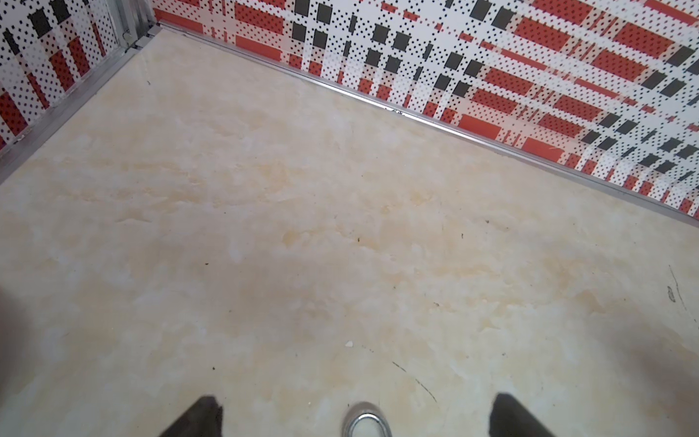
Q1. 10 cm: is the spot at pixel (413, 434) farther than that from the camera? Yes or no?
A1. yes

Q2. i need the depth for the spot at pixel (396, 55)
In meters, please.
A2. 0.481 m

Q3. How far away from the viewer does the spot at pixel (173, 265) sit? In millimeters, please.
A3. 287 mm

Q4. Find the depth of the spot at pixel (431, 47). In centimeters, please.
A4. 46.2 cm

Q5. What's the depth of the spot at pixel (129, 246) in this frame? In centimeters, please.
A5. 28.7 cm

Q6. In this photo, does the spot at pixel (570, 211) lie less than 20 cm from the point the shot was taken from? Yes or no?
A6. no

